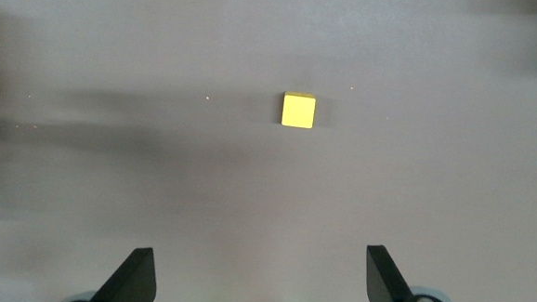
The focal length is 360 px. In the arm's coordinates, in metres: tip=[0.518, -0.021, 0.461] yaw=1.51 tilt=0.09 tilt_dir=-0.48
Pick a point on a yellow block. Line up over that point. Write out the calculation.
Yellow block: at (299, 106)
Going straight down, the gripper lands at: (285, 108)
Gap right in the picture ≈ 0.023 m
Gap up in the picture ≈ 0.003 m
Picture right, in the arm's axes = (cos(yaw), sin(yaw)) = (cos(1.51), sin(1.51)) = (0.061, 0.998)
Picture up, in the arm's axes = (-sin(yaw), cos(yaw)) = (-0.998, 0.061)
Move = gap right · picture right + gap up · picture up = 0.023 · (0.061, 0.998) + 0.003 · (-0.998, 0.061) = (-0.002, 0.023) m
Goal = tip + move = (0.518, -0.021) + (-0.002, 0.023) = (0.516, 0.002) m
Distance to move = √((-0.002)² + 0.023²) = 0.023 m
Already lined up (within 0.02 m)? 0.023 ≥ 0.02, so no
